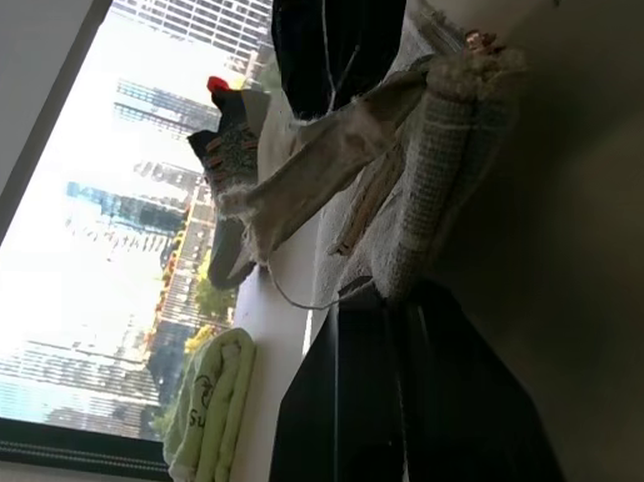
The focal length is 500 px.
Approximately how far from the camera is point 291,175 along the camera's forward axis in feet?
0.349

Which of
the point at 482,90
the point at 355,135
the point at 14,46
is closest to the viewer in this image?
the point at 482,90

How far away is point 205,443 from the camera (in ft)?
1.368

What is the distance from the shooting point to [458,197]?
0.072m

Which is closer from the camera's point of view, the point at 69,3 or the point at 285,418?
the point at 285,418

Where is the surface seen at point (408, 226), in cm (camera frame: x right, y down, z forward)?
(1.3, -0.2, 7.5)

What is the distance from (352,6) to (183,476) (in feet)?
1.402

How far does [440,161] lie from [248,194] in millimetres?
55

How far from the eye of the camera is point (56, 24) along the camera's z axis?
850 mm

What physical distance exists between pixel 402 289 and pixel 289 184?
0.039 metres

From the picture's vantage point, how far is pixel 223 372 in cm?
44.3

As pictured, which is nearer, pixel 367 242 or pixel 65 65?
pixel 367 242

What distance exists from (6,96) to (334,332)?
930 mm

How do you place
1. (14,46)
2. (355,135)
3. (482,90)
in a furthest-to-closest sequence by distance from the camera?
(14,46) → (355,135) → (482,90)

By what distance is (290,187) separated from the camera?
0.107m

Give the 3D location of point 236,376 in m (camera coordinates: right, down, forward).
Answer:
(-0.076, 0.121, 0.440)

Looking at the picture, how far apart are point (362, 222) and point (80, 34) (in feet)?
3.000

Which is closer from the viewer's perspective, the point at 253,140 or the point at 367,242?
the point at 367,242

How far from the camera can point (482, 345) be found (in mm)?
67

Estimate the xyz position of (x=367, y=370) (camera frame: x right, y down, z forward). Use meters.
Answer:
(0.006, 0.018, 0.067)

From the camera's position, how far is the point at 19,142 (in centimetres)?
80.7

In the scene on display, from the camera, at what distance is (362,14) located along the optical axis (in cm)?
9.9

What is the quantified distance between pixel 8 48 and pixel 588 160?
0.969m
